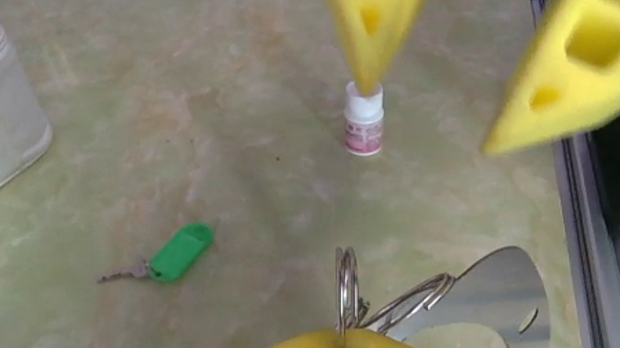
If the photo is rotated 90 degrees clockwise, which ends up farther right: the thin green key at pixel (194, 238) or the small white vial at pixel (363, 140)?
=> the small white vial
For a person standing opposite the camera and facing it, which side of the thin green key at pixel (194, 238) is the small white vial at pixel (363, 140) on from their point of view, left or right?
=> left
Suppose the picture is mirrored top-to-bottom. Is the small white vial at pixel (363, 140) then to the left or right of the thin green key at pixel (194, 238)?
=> right
